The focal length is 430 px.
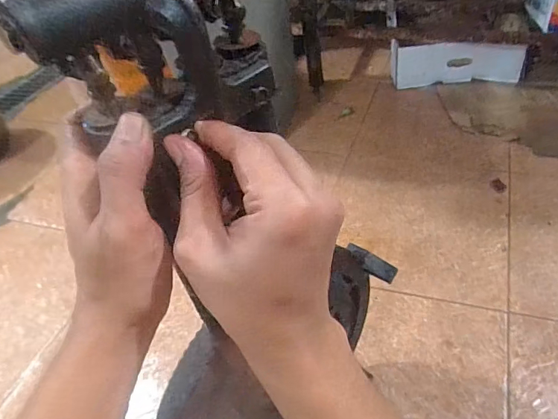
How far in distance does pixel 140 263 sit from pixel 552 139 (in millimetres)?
1165

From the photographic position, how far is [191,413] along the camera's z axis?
0.44 m

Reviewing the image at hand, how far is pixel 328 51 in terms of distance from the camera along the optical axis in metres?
1.51

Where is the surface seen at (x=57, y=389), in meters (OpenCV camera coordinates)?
(-0.106, 0.088, 0.221)

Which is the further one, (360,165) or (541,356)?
(360,165)

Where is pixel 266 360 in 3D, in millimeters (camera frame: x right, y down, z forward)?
(-6, 77, 219)

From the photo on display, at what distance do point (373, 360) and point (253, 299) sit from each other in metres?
0.57

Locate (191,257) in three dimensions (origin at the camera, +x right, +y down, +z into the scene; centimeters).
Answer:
(-4.1, 2.3, 21.3)

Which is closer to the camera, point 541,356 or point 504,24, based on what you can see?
point 541,356

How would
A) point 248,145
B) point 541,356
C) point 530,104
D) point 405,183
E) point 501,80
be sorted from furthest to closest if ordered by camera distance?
point 501,80 → point 530,104 → point 405,183 → point 541,356 → point 248,145

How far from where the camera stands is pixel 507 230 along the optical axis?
0.84 meters

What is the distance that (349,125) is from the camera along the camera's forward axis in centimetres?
122.7

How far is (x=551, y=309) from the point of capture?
2.291 ft

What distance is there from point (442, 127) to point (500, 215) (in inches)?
14.15

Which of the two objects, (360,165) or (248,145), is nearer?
(248,145)

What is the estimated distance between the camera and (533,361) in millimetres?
641

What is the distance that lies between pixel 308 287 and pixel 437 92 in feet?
4.04

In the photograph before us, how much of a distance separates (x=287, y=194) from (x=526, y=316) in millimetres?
691

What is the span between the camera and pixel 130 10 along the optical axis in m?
0.22

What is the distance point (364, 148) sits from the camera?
3.741 ft

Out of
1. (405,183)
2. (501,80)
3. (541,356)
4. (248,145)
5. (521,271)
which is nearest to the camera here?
(248,145)

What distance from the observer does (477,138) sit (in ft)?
3.57

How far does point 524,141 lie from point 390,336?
0.71 meters
